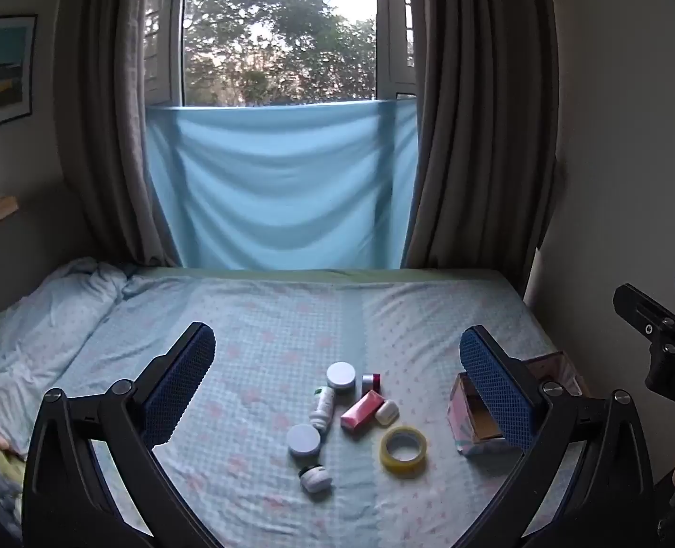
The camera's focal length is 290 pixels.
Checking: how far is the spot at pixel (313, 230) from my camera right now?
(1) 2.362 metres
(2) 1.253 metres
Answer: 2
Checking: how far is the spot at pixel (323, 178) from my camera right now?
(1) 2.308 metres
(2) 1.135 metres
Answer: 2
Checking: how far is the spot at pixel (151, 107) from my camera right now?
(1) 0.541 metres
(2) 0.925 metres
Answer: 2
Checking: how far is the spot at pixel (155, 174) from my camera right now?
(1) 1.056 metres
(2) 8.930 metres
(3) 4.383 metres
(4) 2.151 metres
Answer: 1
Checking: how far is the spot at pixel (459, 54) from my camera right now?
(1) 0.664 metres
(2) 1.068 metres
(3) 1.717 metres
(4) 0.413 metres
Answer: 1
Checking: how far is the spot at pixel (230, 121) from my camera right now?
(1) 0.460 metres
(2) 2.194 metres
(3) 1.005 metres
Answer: 3
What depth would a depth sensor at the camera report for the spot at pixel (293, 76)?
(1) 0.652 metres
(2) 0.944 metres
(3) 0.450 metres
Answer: 2
